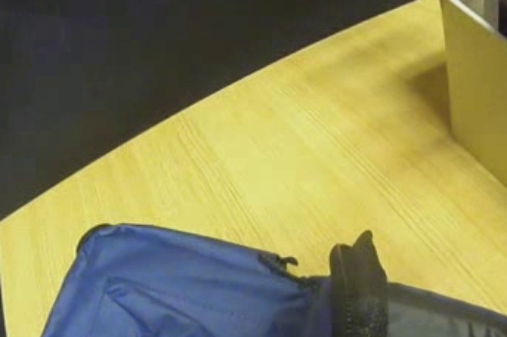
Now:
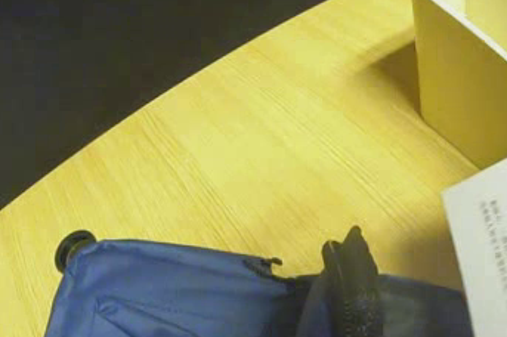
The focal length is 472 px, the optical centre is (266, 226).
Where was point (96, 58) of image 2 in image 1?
[137, 58]
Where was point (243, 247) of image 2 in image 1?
[260, 246]
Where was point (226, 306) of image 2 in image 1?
[236, 300]
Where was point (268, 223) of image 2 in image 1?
[288, 229]
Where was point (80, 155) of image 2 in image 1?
[114, 154]
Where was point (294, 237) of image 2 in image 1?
[313, 243]
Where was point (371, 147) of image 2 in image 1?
[398, 159]
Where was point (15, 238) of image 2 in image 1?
[41, 230]
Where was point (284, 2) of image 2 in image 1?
[324, 17]
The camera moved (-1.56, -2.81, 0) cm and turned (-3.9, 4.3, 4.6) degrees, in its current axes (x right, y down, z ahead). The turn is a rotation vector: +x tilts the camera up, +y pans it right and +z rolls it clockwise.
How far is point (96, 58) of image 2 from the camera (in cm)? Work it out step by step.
Match in image 1: (137, 58)
Lens distortion: too large to triangulate
Depth by eye ≈ 48.8 cm
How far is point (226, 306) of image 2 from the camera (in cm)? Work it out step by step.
Match in image 1: (236, 300)
Lens distortion: too large to triangulate
Depth by eye ≈ 34.0 cm
